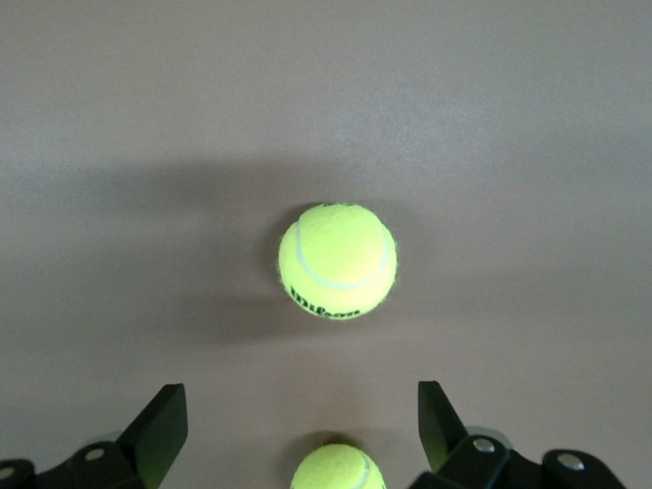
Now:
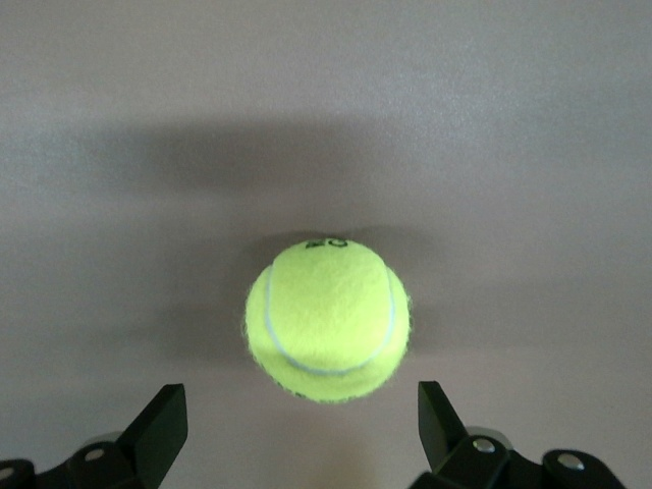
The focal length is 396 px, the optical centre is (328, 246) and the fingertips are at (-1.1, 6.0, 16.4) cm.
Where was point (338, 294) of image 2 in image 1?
[349, 232]
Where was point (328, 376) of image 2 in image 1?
[343, 289]
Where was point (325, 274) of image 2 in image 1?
[340, 220]
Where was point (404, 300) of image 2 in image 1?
[393, 244]
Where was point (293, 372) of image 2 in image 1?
[317, 288]
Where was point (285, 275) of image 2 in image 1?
[312, 222]
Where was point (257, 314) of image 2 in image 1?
[290, 250]
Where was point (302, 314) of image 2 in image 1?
[324, 246]
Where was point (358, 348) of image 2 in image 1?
[363, 269]
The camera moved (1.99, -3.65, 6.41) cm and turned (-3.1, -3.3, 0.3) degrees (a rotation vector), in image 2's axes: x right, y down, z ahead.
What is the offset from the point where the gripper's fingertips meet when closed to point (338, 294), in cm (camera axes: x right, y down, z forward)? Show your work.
In image 1: (349, 232)
Lens distortion: small
Without the rotation = (349, 232) rotated by (3.1, 3.3, -0.3) degrees = (372, 210)
Parallax in y = 210 - 294 = -84 px
Pixels from centre = 210 - 246 = -36 px
Depth = (focal length * move down - pixels from centre * move ahead) / parallax = (396 * (-3.65) - (-36) * 6.41) / (-84) = (-1445.4 - (-230.76)) / (-84) = -1214.64 / (-84) = 14.5 cm
Right of the camera = (x - centre x) * depth / focal length = (338 - 328) * 14.5 / 396 = 0.4 cm
Down from the camera = (y - centre y) * depth / focal length = (294 - 246) * 14.5 / 396 = 1.8 cm
From the fingertips = (right, down, depth) - fingertips = (0.4, 1.8, 14.5) - (-1.1, 6.0, 16.4) = (1.5, -4.2, -1.9) cm
Would closing now pinch that exact spot? no
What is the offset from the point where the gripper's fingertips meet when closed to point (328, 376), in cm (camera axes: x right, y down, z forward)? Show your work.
In image 1: (343, 289)
Lens distortion: small
Without the rotation = (343, 289) rotated by (3.1, 3.3, -0.3) degrees = (366, 267)
Parallax in y = 267 - 376 = -109 px
Pixels from centre = 267 - 246 = 21 px
Depth = (focal length * move down - pixels from centre * move ahead) / parallax = (396 * (-3.65) - 21 * 6.41) / (-109) = (-1445.4 - 134.61) / (-109) = -1580.01 / (-109) = 14.5 cm
Right of the camera = (x - centre x) * depth / focal length = (328 - 328) * 14.5 / 396 = 0.0 cm
Down from the camera = (y - centre y) * depth / focal length = (376 - 246) * 14.5 / 396 = 4.8 cm
From the fingertips = (right, down, depth) - fingertips = (0.0, 4.8, 14.5) - (-1.1, 6.0, 16.4) = (1.1, -1.2, -1.9) cm
Would closing now pinch that exact spot? maybe
